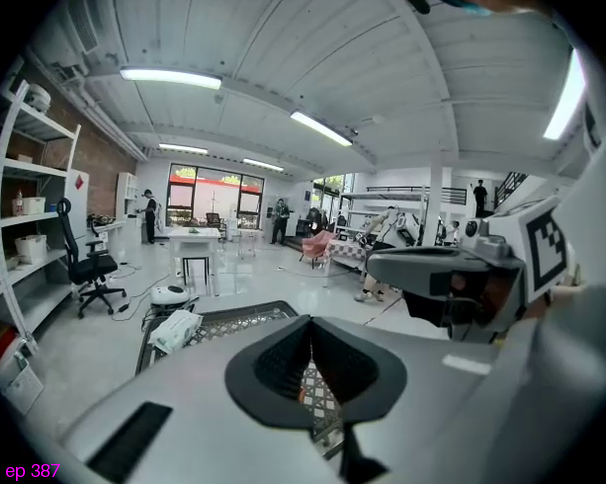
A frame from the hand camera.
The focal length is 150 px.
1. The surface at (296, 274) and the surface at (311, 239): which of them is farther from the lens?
surface at (311, 239)
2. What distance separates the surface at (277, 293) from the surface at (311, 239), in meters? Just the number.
1.79
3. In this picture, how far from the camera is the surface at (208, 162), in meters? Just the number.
3.94
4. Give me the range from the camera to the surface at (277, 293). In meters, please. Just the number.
2.07
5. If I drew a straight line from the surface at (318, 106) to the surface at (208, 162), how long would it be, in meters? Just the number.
3.89
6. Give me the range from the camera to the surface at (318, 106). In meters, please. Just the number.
1.80
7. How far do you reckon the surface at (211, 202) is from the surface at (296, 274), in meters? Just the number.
3.78
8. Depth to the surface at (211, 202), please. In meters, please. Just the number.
4.37
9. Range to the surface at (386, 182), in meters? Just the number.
6.33
